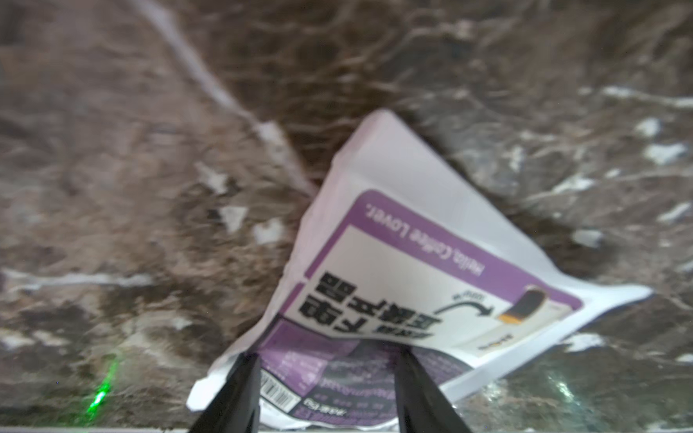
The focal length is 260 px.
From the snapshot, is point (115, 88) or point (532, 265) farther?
point (532, 265)

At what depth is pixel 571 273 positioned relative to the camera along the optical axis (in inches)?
3.27

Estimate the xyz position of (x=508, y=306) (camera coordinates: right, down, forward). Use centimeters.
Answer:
(4.8, 2.5, 8.1)

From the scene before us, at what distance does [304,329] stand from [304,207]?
39 mm

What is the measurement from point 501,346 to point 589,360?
2.01 inches

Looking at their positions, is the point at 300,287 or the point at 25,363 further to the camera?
the point at 25,363

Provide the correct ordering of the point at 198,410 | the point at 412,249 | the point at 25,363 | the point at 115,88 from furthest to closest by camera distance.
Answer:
the point at 198,410, the point at 25,363, the point at 412,249, the point at 115,88

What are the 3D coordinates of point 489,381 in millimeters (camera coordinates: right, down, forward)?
(60, 65, 114)

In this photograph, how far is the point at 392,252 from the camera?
0.066m

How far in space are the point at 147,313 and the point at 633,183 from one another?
0.137m

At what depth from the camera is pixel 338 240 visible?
0.063 metres

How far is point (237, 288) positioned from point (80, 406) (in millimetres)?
118

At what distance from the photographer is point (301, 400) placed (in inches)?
4.12

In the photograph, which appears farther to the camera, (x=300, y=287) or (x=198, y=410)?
(x=198, y=410)

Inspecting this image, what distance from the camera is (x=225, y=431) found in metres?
0.064

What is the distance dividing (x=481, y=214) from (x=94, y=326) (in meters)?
0.124

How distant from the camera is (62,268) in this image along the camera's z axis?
0.224ft

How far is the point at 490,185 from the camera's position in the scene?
2.52 inches

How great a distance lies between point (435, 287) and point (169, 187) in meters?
0.071

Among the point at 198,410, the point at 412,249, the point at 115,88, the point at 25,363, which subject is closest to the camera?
the point at 115,88

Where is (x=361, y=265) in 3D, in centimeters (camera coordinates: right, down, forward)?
(0.4, 1.2, 6.8)

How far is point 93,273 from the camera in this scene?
0.070m

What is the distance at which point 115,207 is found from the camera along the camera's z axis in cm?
5.9
